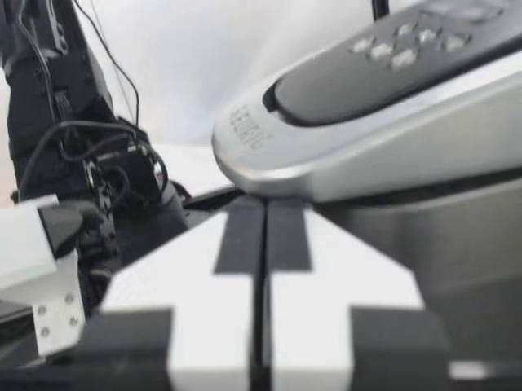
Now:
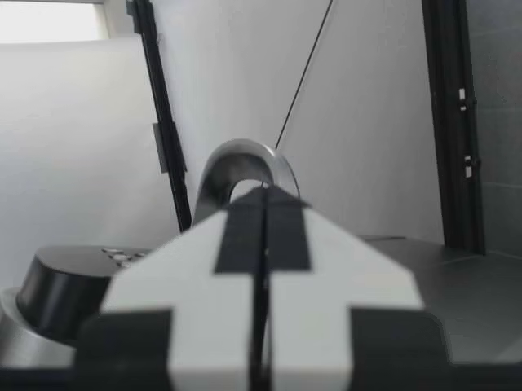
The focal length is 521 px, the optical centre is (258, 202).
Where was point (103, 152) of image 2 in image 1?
out of view
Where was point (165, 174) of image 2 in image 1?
out of view
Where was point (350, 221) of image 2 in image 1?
out of view
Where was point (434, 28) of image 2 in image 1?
out of view
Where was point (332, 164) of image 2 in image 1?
out of view
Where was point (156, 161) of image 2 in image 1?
out of view
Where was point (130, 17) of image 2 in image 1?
out of view
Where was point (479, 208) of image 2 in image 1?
out of view
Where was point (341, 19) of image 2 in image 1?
out of view
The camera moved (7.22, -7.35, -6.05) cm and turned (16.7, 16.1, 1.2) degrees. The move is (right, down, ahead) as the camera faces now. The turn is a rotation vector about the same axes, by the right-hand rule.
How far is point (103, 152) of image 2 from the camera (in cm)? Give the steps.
Match in image 1: out of view, so can't triangulate
Depth by eye ≈ 83.2 cm
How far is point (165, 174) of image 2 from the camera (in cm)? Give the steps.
Match in image 1: out of view, so can't triangulate
Depth by eye ≈ 84.1 cm
